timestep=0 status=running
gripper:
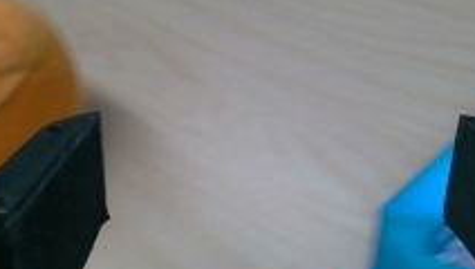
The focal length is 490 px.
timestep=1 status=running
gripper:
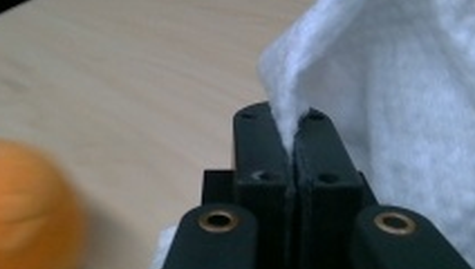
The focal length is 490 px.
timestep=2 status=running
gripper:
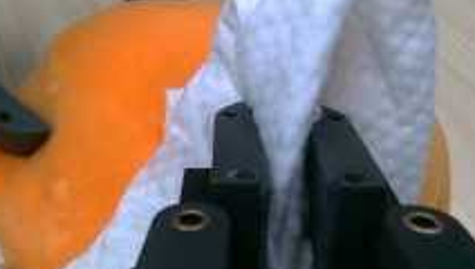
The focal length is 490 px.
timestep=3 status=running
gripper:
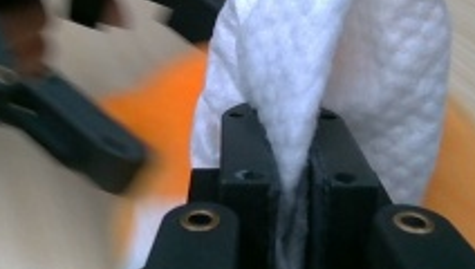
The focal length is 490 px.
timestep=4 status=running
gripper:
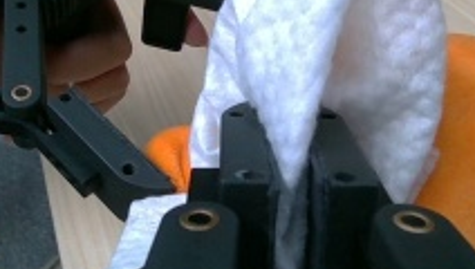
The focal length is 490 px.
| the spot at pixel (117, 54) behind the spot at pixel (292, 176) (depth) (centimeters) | 11.2 |
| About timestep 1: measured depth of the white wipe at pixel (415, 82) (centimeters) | 10.3 |
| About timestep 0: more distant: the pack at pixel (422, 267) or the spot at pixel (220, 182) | spot at pixel (220, 182) |
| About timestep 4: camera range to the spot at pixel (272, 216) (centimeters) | 7.6 |
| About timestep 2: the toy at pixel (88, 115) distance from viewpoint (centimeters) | 11.7 |
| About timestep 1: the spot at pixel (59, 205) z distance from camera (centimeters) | 26.9 |
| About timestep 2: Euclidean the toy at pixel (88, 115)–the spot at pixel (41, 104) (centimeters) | 2.3 |
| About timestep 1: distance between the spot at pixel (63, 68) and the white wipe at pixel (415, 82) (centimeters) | 46.1 |
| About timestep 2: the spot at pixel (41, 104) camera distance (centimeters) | 13.1 |
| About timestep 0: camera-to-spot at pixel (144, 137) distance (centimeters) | 27.0 |
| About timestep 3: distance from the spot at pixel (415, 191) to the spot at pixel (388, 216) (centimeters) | 4.8 |
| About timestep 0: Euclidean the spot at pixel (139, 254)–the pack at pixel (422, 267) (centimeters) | 12.6 |
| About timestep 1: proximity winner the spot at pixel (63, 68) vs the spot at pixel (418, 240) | spot at pixel (418, 240) |
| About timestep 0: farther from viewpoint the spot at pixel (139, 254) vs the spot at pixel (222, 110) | spot at pixel (222, 110) |
